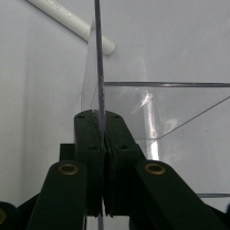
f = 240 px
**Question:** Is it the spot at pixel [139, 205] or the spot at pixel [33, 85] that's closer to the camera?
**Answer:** The spot at pixel [139, 205].

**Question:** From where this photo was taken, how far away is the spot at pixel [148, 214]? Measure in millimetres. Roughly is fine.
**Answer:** 64 millimetres.

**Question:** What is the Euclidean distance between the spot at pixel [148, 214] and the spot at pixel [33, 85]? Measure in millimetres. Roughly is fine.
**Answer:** 141 millimetres.

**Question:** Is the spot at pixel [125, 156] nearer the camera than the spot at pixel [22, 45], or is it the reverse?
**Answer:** The spot at pixel [125, 156].

